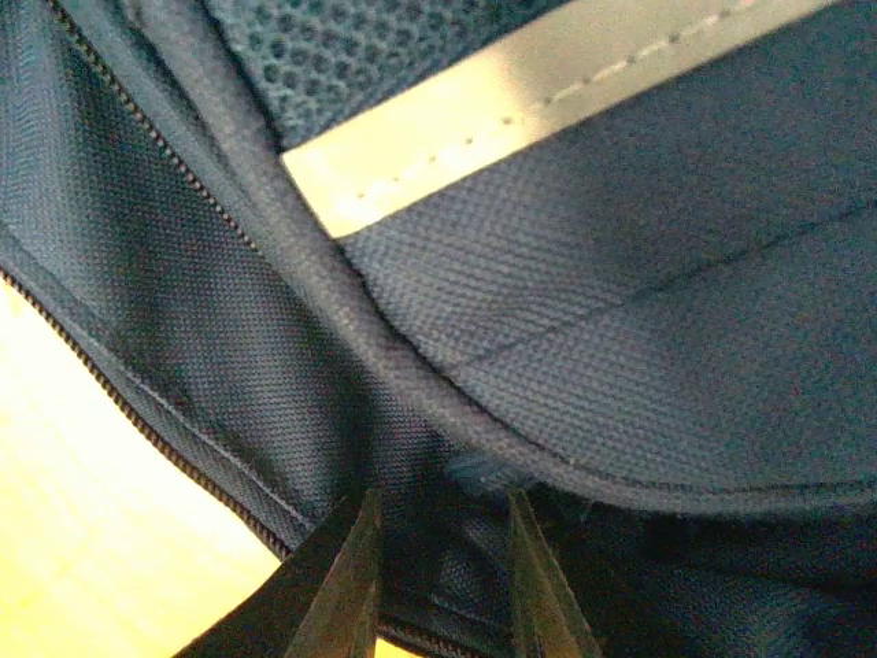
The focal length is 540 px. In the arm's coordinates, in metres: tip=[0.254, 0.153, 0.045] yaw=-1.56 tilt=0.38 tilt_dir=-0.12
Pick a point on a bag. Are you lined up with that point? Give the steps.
Bag: at (610, 322)
Spot straight below the gripper: (445, 516)
Gap right in the picture ~ 0.017 m
Gap up in the picture ~ 0.037 m
Picture right, in the arm's axes = (cos(yaw), sin(yaw)) = (cos(-1.56), sin(-1.56)) = (0.011, -1.000)
Picture up, in the arm's axes = (-sin(yaw), cos(yaw)) = (1.000, 0.011)
Move = gap right * picture right + gap up * picture up = 0.017 * (0.011, -1.000) + 0.037 * (1.000, 0.011) = (0.037, -0.017) m
New position = tip + move = (0.254, 0.153) + (0.037, -0.017) = (0.291, 0.136) m
Length of the move = sqrt(0.037**2 + (-0.017)**2) = 0.041 m
Lined up (within 0.02 m)? 0.041 >= 0.02, so no
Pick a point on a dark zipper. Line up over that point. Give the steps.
Dark zipper: at (409, 636)
Spot straight below the gripper: (445, 516)
Gap right in the picture ~ -0.006 m
Gap up in the picture ~ -0.016 m
Picture right, in the arm's axes = (cos(yaw), sin(yaw)) = (cos(-1.56), sin(-1.56)) = (0.011, -1.000)
Picture up, in the arm's axes = (-sin(yaw), cos(yaw)) = (1.000, 0.011)
Move = gap right * picture right + gap up * picture up = -0.006 * (0.011, -1.000) + (-0.016) * (1.000, 0.011) = (-0.016, 0.006) m
New position = tip + move = (0.254, 0.153) + (-0.016, 0.006) = (0.238, 0.159) m
Length of the move = sqrt((-0.016)**2 + 0.006**2) = 0.017 m
Lined up to begin with (within 0.02 m)? 0.017 < 0.02, so yes
